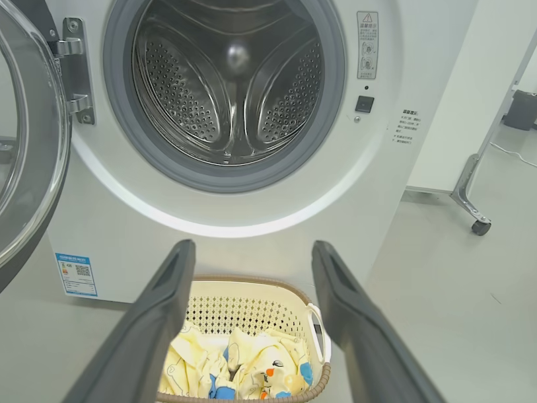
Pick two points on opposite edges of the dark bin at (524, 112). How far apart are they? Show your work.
Real span ≈ 27.7 cm
Opposite edges: (517, 128), (534, 93)
Span in the image = √((534 − 517)² + (128 − 93)²) = 39 px
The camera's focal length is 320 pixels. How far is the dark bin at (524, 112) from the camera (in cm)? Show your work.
Distance from the camera = focal length × real span / span in the image = 320 × 27.7 / 39 = 227.3 cm
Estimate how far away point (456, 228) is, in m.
1.135
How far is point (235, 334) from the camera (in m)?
0.591
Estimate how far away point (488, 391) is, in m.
0.606
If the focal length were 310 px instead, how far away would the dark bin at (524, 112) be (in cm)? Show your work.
Distance from the camera = focal length × real span / span in the image = 310 × 27.7 / 39 = 220.2 cm
